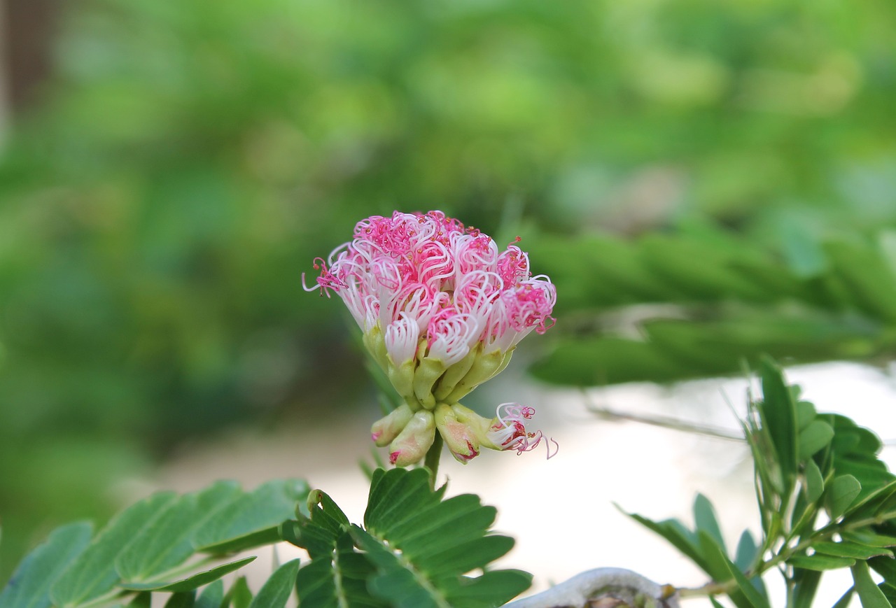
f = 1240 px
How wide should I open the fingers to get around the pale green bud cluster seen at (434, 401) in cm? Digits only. 1.9
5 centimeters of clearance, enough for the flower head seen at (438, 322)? Yes
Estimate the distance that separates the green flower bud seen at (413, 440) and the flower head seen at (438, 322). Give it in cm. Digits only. 1.5
